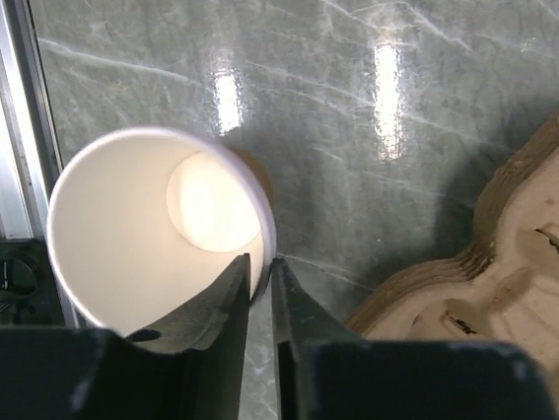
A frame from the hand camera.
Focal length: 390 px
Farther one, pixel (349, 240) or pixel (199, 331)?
Pixel (349, 240).
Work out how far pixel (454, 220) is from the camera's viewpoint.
Approx. 0.232 meters.
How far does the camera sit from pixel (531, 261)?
Approx. 0.172 meters.
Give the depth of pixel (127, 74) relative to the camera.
Approx. 0.237 meters.
